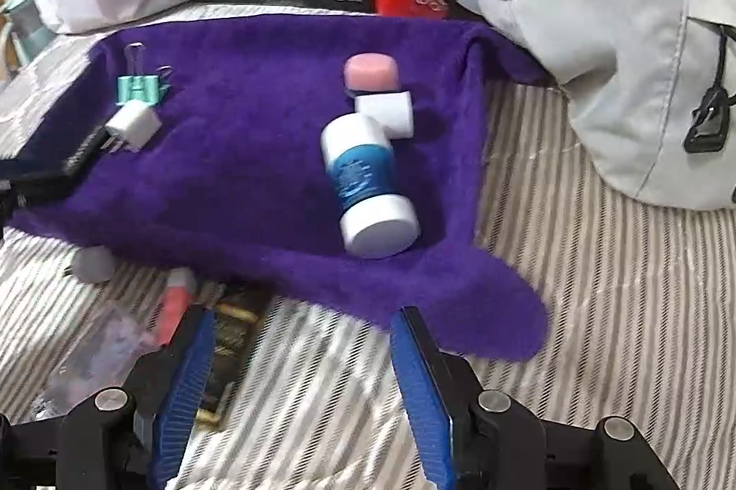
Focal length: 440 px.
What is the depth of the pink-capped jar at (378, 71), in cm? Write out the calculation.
Actual size ≈ 3.5 cm
Endpoints: (343, 73), (398, 71)
Size in the image = √((398 - 343)² + (73 - 71)²) = 55 px
Depth = focal length × actual size / size in the image = 440 × 3.5 / 55 = 28.0 cm
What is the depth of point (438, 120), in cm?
27.5
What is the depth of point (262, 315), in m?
0.223
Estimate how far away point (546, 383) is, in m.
0.172
